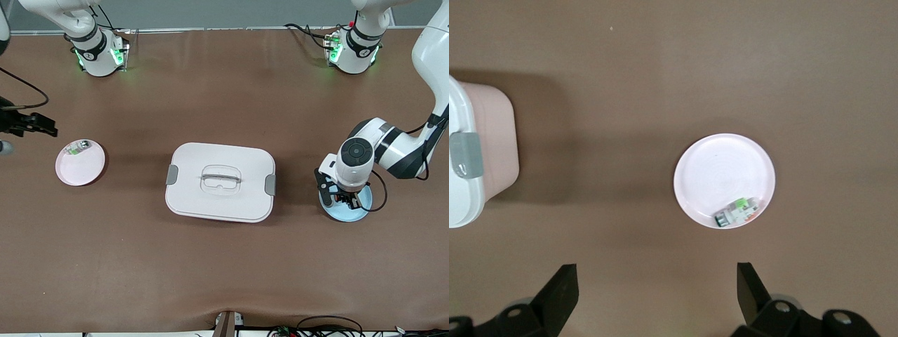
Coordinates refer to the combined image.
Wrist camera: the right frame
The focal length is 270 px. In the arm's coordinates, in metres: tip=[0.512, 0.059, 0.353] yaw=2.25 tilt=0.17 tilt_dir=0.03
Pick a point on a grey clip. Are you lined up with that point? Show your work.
Grey clip: pixel (464, 156)
Where the gripper would land: (686, 155)
Error right in the picture ≈ -0.301 m
Error up in the picture ≈ 0.026 m
Picture right, in the arm's axes = (cos(yaw), sin(yaw)) = (cos(2.25), sin(2.25)) = (-0.628, 0.778)
Picture up, in the arm's axes = (-sin(yaw), cos(yaw)) = (-0.778, -0.628)
Move = error right × picture right + error up × picture up = -0.301 × (-0.628, 0.778) + 0.026 × (-0.778, -0.628) = (0.169, -0.251) m
Target = tip + move = (0.512, 0.059) + (0.169, -0.251) = (0.681, -0.192) m
Length of the move = √(0.169² + (-0.251)²) = 0.303 m
Lined up (within 0.02 m)? 0.303 ≥ 0.02, so no
